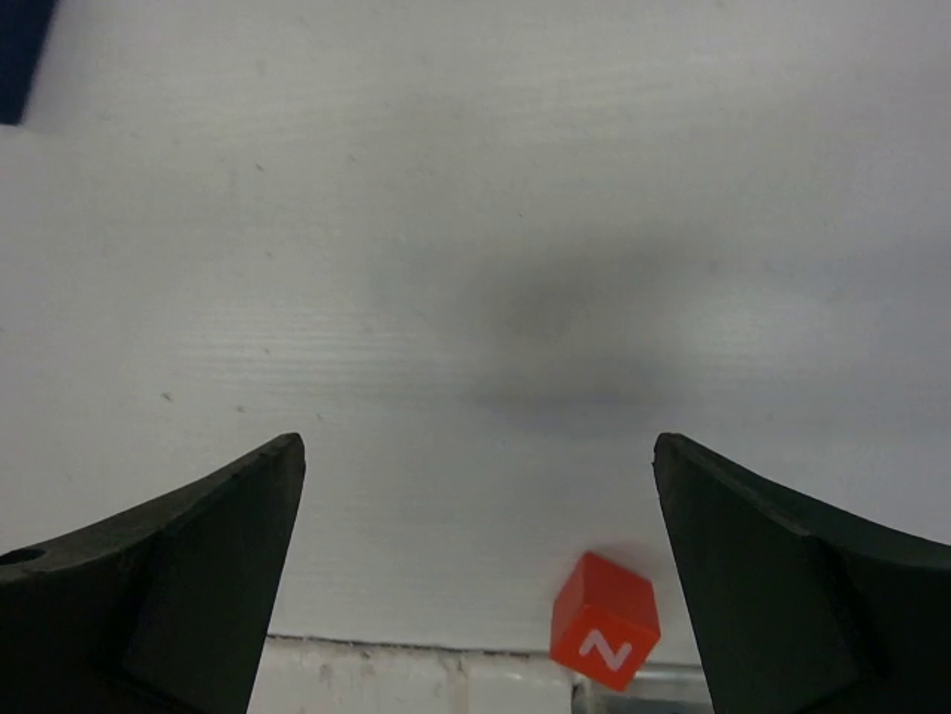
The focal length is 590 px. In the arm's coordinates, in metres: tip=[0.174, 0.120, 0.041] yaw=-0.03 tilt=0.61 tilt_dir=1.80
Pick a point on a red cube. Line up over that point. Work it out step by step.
Red cube: at (605, 638)
Going straight down, the gripper lands at: (511, 375)
Gap right in the image: about 0.037 m
Gap up in the image: about -0.085 m
Image right, in the arm's axes = (cos(yaw), sin(yaw)) = (cos(-0.03), sin(-0.03)) = (1.000, -0.030)
Image up, in the arm's axes = (-sin(yaw), cos(yaw)) = (0.030, 1.000)
Move = gap right * image right + gap up * image up = 0.037 * (1.000, -0.030) + (-0.085) * (0.030, 1.000) = (0.034, -0.086) m
Target = tip + move = (0.174, 0.120) + (0.034, -0.086) = (0.208, 0.034) m
Length of the move = sqrt(0.034^2 + (-0.086)^2) = 0.092 m
Lined up to begin with (within 0.02 m)? 0.092 >= 0.02, so no
